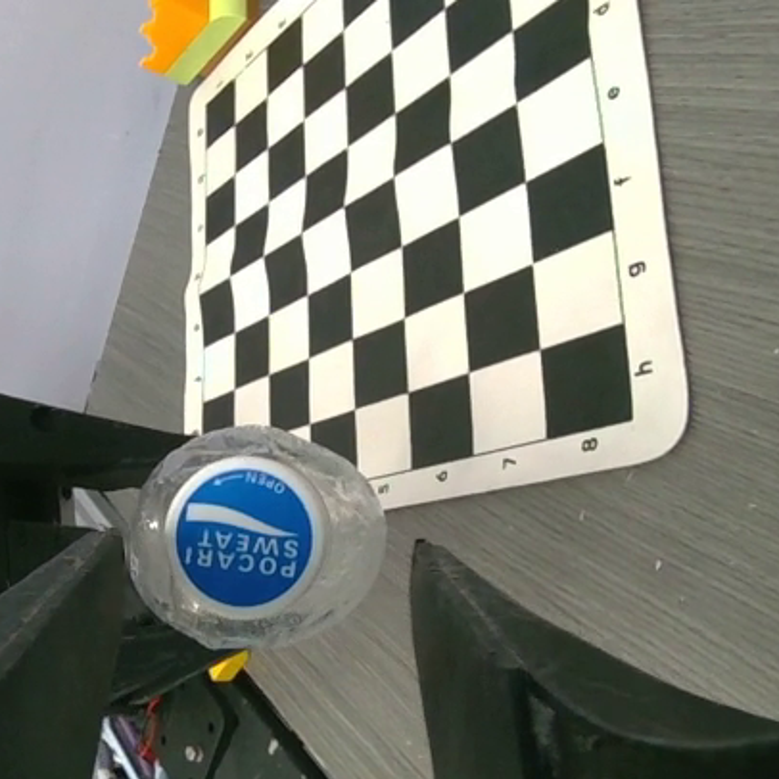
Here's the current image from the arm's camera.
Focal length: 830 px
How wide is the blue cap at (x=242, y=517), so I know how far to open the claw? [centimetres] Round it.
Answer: 3
